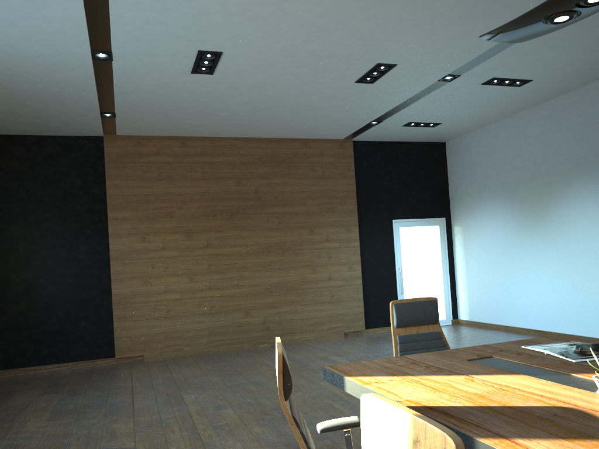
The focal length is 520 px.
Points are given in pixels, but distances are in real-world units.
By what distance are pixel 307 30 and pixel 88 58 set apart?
232cm

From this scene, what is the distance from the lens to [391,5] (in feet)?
15.4

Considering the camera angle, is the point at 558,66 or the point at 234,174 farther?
the point at 234,174

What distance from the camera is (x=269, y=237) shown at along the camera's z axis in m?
9.21

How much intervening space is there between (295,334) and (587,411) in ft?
24.3

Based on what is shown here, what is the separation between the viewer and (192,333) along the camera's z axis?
870cm

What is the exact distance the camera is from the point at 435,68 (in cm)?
635

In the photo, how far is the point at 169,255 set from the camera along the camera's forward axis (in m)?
8.64

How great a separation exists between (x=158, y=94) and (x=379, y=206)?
16.2 feet

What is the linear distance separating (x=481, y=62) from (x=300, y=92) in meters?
2.28

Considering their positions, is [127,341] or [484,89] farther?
[127,341]

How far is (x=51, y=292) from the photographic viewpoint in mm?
8135

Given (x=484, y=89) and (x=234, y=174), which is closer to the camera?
(x=484, y=89)

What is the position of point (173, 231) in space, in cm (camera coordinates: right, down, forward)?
(-211, -28, 868)

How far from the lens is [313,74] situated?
629 centimetres

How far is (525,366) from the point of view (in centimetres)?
286

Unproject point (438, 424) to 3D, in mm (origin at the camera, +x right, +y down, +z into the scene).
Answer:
(267, 338, 996)

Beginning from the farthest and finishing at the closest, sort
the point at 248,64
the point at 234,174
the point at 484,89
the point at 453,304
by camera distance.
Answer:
the point at 453,304
the point at 234,174
the point at 484,89
the point at 248,64

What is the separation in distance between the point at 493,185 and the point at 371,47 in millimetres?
4736

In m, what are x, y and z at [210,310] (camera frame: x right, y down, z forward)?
(-1.51, 1.06, 8.82)

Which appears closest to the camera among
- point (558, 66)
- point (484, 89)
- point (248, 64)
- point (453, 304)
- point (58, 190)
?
point (248, 64)

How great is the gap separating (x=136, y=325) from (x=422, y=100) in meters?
5.69

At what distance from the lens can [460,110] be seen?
8284 mm
